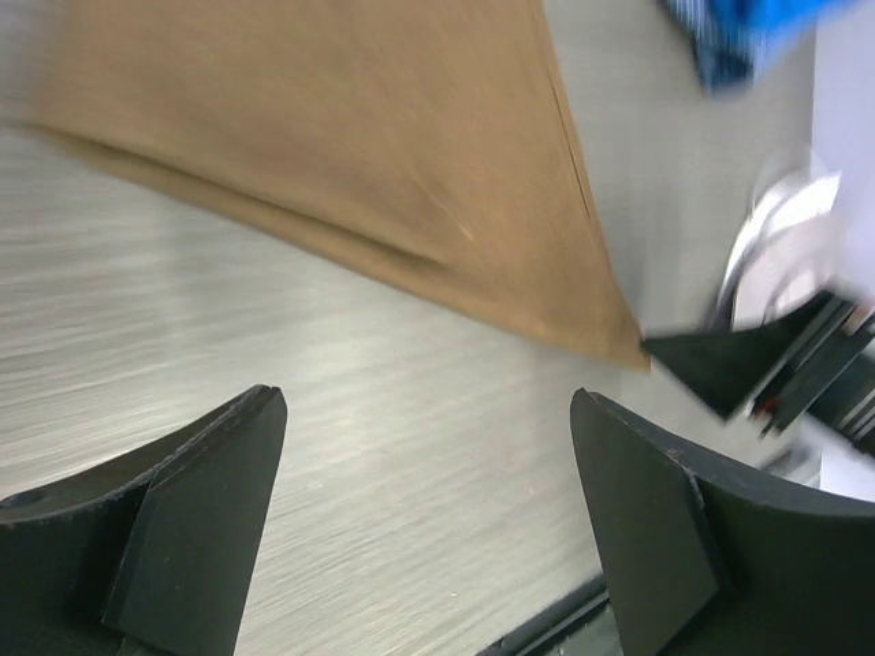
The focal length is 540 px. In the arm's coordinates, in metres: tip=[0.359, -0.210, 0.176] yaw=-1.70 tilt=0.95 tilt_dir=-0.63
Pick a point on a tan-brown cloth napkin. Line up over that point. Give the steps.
Tan-brown cloth napkin: at (390, 135)
Where the gripper would land: (258, 344)
Gap right in the image ≈ 0.076 m
Gap up in the image ≈ 0.117 m
Image right, in the arm's axes = (cos(yaw), sin(yaw)) = (cos(-1.70), sin(-1.70)) = (-0.129, -0.992)
Image up, in the arm's axes = (-sin(yaw), cos(yaw)) = (0.992, -0.129)
Move = gap right × image right + gap up × image up = 0.076 × (-0.129, -0.992) + 0.117 × (0.992, -0.129) = (0.106, -0.090) m
Goal = tip + move = (0.359, -0.210) + (0.106, -0.090) = (0.465, -0.300) m
Length of the move = √(0.106² + (-0.090)²) = 0.139 m
Lined up before moving (within 0.02 m)? 0.139 ≥ 0.02, so no
